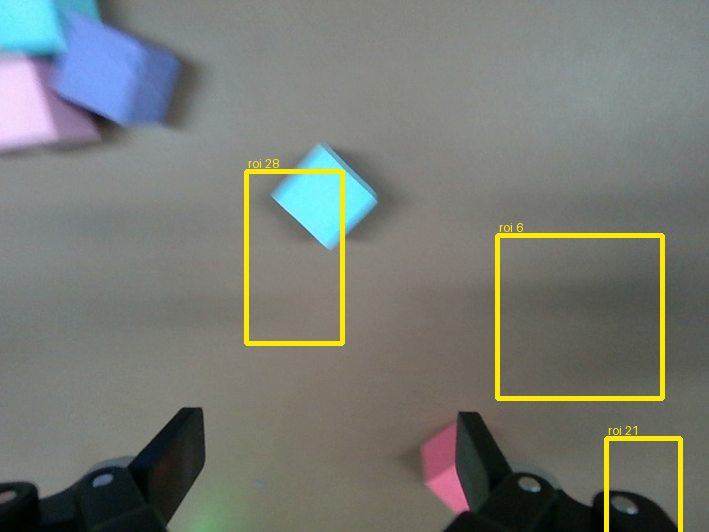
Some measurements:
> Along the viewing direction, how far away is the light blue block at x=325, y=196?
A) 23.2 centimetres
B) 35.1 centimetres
B
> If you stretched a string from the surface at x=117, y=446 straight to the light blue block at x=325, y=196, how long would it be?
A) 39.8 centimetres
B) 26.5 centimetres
A
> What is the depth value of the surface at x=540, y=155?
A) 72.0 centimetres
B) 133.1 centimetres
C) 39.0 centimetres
C
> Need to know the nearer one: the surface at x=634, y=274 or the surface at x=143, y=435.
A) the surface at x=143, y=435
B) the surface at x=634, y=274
B
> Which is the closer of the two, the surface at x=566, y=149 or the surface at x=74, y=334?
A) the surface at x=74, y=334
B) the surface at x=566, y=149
B
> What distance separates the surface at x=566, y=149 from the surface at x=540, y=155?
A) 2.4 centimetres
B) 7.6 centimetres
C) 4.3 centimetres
A
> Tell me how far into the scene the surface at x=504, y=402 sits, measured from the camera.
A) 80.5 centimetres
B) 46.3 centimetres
B
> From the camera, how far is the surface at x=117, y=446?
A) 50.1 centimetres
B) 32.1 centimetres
A
